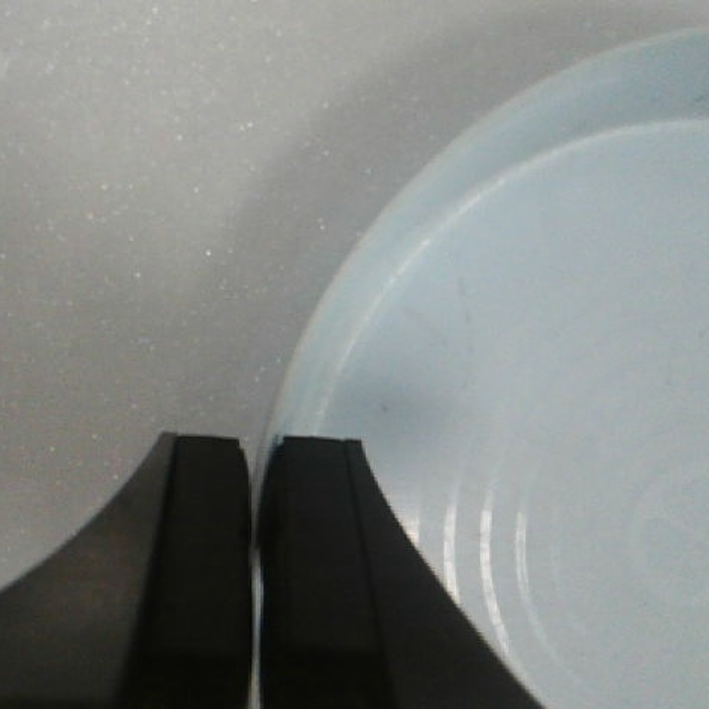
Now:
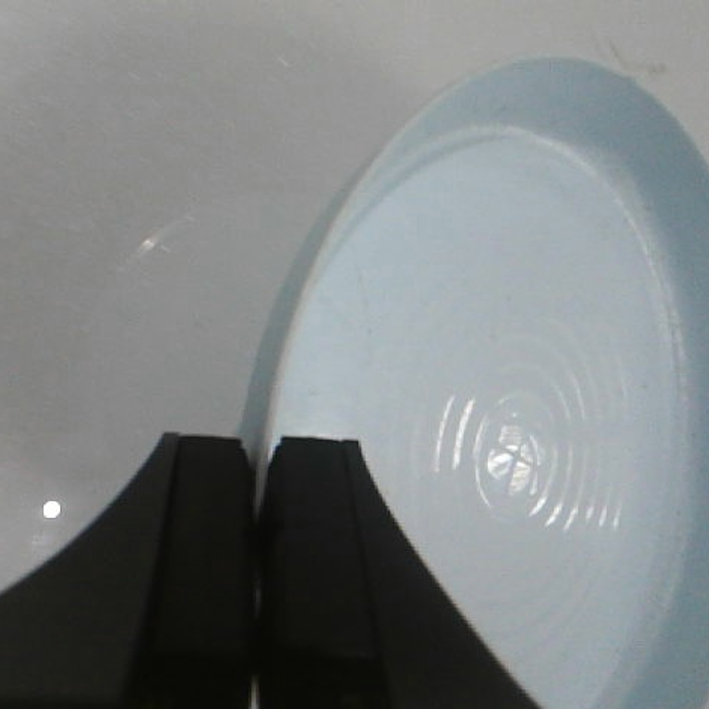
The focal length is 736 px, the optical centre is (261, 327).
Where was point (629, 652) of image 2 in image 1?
out of view
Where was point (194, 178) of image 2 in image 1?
out of view
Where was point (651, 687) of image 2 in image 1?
out of view
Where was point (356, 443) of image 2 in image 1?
moved
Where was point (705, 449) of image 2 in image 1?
out of view
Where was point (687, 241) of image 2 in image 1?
out of view
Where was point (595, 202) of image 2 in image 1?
out of view
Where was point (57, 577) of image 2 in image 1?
on the gripper
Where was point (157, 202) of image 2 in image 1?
out of view
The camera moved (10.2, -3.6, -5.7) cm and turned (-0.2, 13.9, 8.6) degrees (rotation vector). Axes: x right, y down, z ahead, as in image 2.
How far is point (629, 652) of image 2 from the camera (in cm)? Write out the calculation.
Match in image 1: out of view, so can't triangulate
Estimated depth ≈ 20.2 cm
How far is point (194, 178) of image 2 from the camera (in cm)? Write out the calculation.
Match in image 1: out of view, so can't triangulate
Estimated depth ≈ 23.1 cm
